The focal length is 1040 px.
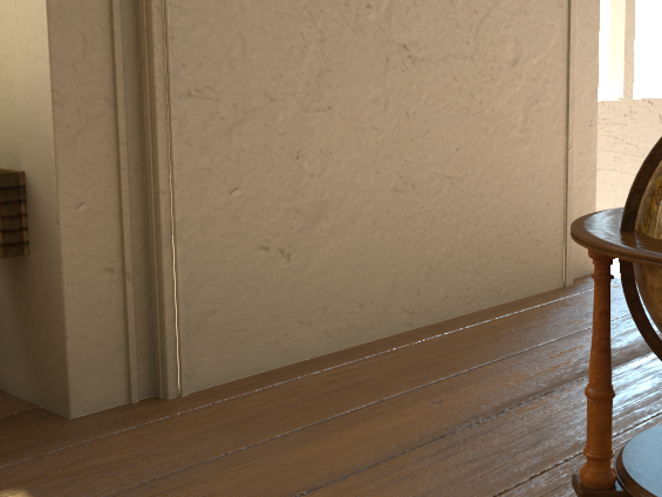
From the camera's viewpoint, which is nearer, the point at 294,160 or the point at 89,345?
the point at 89,345

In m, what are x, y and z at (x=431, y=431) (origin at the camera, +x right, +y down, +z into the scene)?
(0.41, 0.74, 4.19)

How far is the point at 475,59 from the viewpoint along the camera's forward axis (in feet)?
19.3

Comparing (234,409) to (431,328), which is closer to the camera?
(234,409)

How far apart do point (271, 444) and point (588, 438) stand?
144 centimetres

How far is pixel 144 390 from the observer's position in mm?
4728

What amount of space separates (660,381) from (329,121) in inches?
79.8

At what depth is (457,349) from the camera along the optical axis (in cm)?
536

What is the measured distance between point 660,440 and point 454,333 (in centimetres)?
236

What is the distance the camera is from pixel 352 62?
206 inches

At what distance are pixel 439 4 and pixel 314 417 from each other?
248cm

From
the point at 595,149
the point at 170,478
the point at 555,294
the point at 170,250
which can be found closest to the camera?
the point at 170,478

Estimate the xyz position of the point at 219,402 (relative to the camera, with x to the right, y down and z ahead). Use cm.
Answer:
(-48, 68, 464)

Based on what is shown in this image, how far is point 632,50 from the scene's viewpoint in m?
8.89

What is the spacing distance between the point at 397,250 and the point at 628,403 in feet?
5.39

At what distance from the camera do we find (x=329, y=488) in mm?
3681

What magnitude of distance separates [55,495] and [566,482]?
178 cm

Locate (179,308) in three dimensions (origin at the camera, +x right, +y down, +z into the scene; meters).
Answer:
(-0.66, 0.27, 4.68)

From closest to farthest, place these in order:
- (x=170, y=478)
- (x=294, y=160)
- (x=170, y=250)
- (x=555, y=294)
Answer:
1. (x=170, y=478)
2. (x=170, y=250)
3. (x=294, y=160)
4. (x=555, y=294)

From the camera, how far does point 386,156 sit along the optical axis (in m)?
5.48

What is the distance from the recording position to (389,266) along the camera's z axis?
18.4 ft

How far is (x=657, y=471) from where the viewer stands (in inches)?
122

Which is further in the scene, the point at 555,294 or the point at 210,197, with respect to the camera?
the point at 555,294
